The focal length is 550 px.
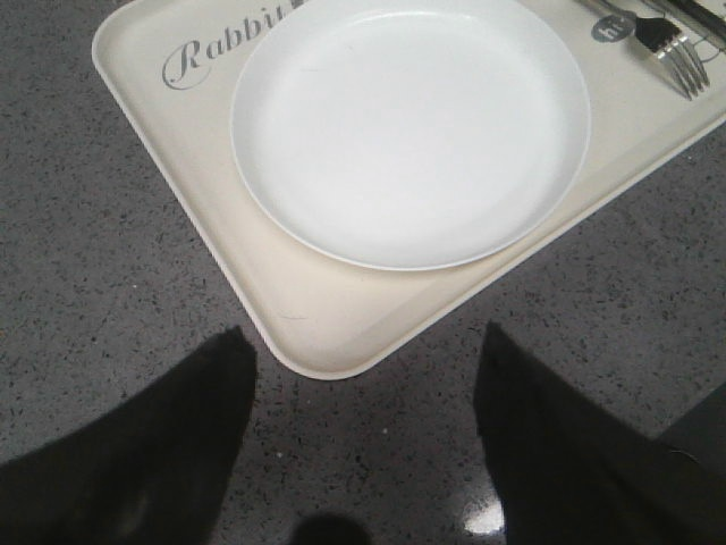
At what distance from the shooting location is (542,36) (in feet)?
1.028

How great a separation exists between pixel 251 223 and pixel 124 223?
0.223 feet

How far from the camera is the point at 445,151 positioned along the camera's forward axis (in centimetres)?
29.6

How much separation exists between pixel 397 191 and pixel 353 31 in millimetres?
111

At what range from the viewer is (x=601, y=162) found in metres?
0.287

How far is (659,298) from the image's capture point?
258mm

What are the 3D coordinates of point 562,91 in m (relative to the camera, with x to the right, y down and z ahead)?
(0.107, -0.084, 0.301)

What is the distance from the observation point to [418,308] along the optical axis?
0.263m

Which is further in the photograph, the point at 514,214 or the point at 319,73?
the point at 319,73

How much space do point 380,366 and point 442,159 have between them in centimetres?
11.4

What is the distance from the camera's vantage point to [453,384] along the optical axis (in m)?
0.248

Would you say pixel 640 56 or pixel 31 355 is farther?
pixel 640 56

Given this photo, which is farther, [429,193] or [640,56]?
[640,56]

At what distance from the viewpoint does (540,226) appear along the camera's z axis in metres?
0.275

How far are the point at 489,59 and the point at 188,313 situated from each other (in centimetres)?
21.5

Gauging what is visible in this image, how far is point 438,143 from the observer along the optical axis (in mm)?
298

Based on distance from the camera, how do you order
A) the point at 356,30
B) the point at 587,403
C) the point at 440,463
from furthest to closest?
the point at 356,30 → the point at 440,463 → the point at 587,403

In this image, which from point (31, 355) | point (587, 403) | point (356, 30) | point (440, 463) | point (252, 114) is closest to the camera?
point (587, 403)

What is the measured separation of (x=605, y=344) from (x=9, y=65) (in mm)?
374

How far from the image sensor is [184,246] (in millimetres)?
285

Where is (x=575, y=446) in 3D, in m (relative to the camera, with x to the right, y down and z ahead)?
(0.029, 0.027, 0.077)

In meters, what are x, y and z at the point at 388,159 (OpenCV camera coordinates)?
(0.013, -0.047, 0.296)

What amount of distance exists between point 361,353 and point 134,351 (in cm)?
10.8
